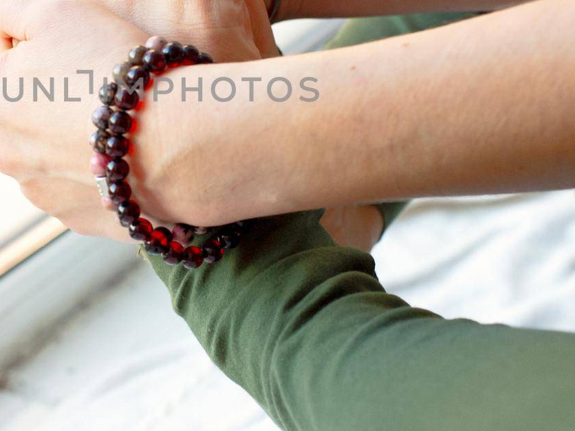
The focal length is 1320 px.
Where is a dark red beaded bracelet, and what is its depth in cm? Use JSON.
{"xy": [119, 148], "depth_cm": 43.5}
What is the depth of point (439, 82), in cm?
40.6
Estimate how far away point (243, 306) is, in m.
0.434
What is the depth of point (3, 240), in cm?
69.4
